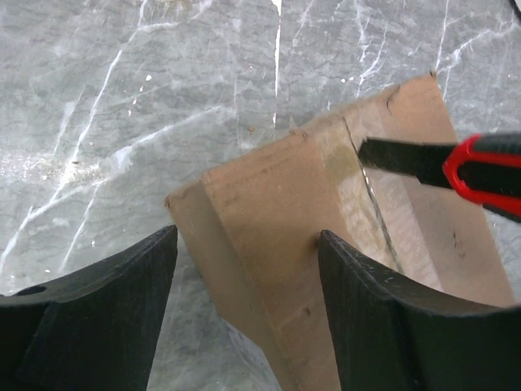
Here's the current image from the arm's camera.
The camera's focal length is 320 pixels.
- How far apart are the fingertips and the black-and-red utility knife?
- 9.7 cm.
